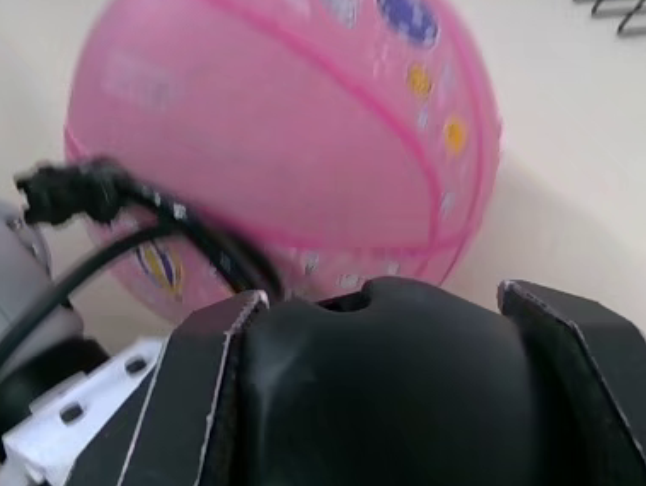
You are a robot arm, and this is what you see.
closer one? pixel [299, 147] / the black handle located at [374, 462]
The black handle located at [374, 462] is nearer the lens.
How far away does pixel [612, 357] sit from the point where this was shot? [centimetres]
Its depth is about 7 cm.
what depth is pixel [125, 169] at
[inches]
The camera is 9 in from pixel [125, 169].
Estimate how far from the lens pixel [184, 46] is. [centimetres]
I'd say 23 cm.
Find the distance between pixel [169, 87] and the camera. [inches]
It's about 9 in away.
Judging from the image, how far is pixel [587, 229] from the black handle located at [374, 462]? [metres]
It's about 0.35 m.
